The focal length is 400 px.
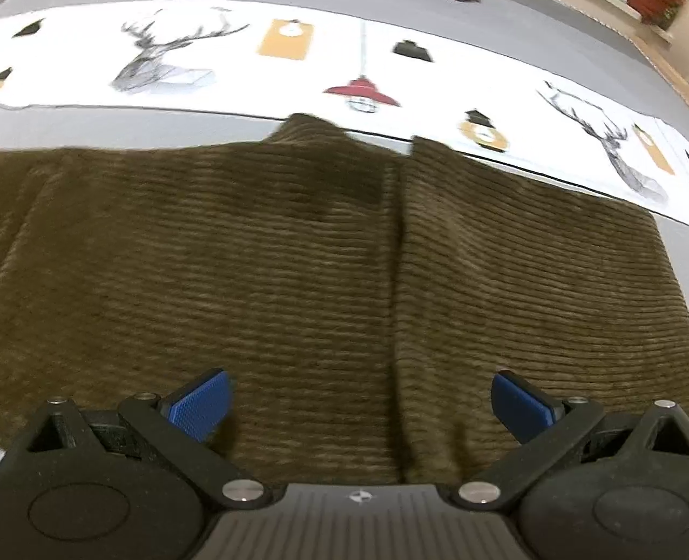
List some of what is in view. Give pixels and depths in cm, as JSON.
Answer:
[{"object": "pants", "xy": [278, 261], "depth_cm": 24.8}]

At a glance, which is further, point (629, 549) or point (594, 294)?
point (594, 294)

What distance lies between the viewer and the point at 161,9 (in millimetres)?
453

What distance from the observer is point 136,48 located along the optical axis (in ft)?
1.256

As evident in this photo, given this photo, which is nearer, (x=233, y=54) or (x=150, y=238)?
(x=150, y=238)

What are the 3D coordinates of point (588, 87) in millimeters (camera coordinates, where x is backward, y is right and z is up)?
(-583, 449, 358)

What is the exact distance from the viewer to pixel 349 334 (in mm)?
230

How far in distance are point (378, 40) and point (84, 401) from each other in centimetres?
53.2

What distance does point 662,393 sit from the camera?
0.213 metres

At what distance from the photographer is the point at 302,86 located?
15.00 inches

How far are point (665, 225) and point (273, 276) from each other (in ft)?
1.582

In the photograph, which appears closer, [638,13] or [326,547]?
[326,547]

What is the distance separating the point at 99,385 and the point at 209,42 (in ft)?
1.366

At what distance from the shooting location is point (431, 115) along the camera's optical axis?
39.3 centimetres

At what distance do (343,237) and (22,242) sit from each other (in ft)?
0.713

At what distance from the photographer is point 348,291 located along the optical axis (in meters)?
0.245

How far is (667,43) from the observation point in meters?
1.015

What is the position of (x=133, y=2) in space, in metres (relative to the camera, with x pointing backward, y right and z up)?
(-0.464, -0.346, 0.440)
